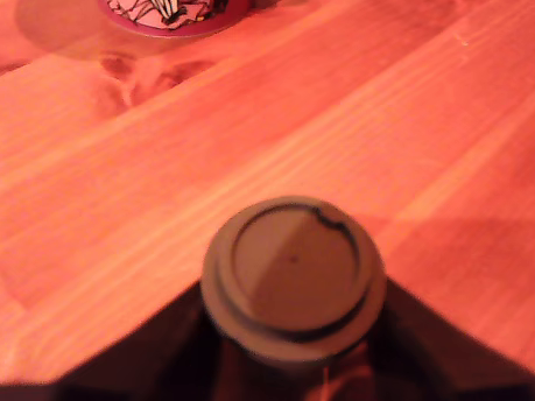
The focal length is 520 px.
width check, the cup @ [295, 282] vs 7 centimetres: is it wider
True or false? False
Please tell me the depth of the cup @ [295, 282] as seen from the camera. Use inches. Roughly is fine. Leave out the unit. 4
